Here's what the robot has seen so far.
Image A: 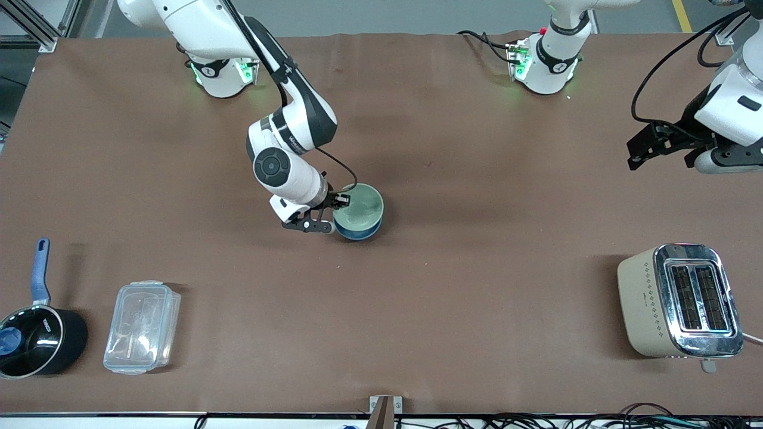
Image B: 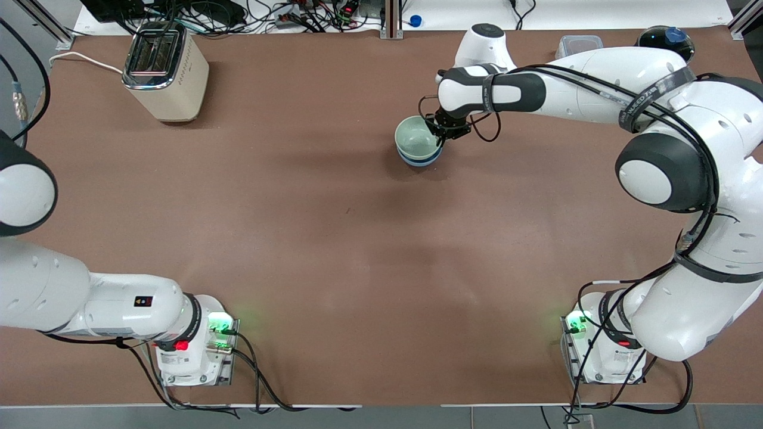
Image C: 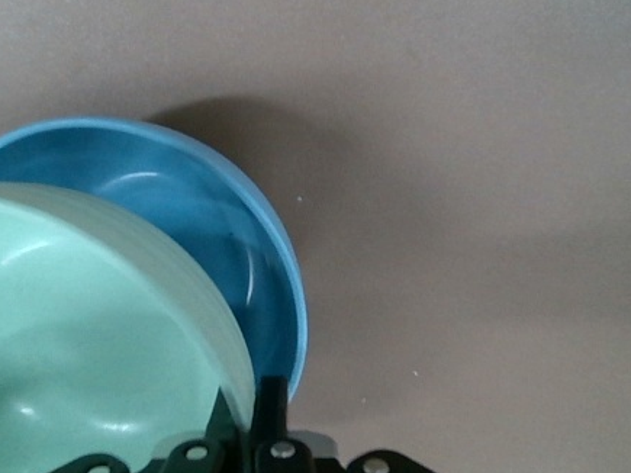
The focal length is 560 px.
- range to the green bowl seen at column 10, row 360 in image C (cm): 18.3
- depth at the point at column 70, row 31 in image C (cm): 20.5
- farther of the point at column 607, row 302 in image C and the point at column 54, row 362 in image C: point at column 607, row 302 in image C
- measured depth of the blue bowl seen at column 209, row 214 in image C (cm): 21.7
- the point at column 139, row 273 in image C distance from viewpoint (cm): 12.5
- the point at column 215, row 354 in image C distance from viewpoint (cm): 13.0
